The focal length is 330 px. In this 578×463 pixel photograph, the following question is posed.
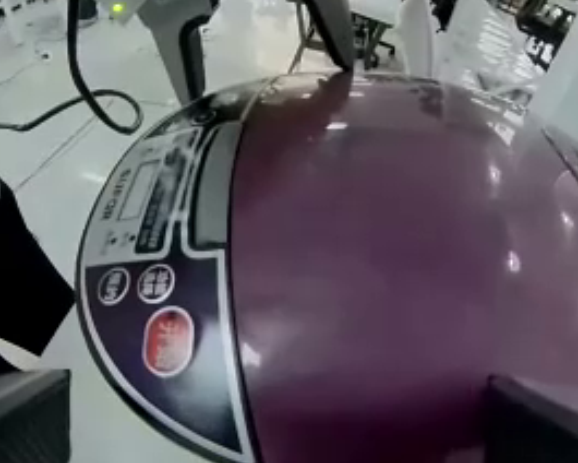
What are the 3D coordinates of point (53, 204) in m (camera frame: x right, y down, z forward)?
(-1.167, -0.129, 1.398)

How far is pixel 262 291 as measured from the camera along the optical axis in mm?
110

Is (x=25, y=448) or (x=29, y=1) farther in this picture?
(x=29, y=1)

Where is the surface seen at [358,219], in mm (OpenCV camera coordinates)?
(25, -4, 117)

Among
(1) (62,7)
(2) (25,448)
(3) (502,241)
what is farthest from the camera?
(1) (62,7)

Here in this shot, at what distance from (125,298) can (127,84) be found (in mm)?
2488

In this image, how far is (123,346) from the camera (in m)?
0.110

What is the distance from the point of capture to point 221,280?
0.379 ft

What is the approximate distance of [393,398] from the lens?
0.091 metres

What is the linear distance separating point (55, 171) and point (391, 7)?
2.057 metres

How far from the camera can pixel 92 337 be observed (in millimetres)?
115

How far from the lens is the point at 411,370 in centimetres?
9.3

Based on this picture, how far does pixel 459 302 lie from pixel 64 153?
6.671 ft

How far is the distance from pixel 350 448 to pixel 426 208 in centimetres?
8.6

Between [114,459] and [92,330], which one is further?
[114,459]

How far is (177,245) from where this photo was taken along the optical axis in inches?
5.06

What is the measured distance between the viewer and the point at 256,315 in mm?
106

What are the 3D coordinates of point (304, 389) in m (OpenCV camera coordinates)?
(0.005, 0.048, 0.094)

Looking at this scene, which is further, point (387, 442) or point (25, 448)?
point (387, 442)

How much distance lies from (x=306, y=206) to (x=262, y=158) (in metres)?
0.037

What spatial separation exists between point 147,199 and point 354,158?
0.098 m

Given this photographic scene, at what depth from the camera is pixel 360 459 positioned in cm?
8.9

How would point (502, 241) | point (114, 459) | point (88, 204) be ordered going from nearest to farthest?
1. point (502, 241)
2. point (114, 459)
3. point (88, 204)
